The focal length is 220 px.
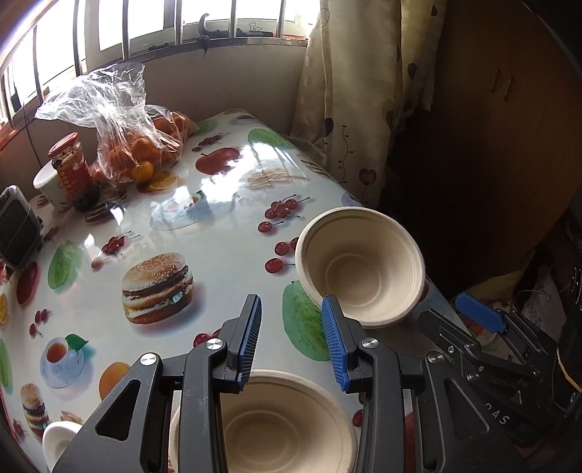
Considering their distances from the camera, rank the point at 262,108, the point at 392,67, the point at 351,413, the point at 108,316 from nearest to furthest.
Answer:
the point at 351,413
the point at 108,316
the point at 392,67
the point at 262,108

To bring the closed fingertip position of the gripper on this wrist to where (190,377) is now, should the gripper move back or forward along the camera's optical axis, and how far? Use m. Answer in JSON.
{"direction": "back", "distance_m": 0.072}

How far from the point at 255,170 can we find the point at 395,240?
23.9cm

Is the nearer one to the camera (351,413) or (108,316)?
(351,413)

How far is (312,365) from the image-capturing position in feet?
0.615

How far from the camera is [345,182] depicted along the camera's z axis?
0.499 metres

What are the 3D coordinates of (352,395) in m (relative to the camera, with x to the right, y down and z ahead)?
(0.059, 0.142, 0.170)

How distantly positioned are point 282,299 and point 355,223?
0.373 feet

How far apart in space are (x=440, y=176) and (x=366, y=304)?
750mm

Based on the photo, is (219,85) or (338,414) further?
(219,85)

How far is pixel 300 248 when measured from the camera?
204mm

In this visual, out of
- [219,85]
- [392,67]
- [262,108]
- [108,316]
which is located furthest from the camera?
[262,108]

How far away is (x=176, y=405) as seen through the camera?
0.143m

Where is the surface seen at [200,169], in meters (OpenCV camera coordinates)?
(-0.153, -0.129, 0.350)

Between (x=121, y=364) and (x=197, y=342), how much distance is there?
0.094 m

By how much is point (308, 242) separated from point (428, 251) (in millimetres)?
854

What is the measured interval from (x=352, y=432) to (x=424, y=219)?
2.955 ft

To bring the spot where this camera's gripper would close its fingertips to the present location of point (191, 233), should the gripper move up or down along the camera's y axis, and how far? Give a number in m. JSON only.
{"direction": "up", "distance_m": 0.049}

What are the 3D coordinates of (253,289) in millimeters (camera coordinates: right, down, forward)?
(-38, 48, 230)

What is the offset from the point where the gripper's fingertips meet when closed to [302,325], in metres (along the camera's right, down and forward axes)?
(0.013, 0.045, 0.081)

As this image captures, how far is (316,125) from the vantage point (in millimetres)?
608

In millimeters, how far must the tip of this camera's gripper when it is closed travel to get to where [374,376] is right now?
75

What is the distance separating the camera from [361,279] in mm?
238

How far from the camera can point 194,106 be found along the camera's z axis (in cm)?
46.9

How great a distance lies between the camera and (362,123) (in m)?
0.413

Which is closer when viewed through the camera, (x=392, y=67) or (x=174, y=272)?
(x=174, y=272)

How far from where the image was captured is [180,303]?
0.690ft
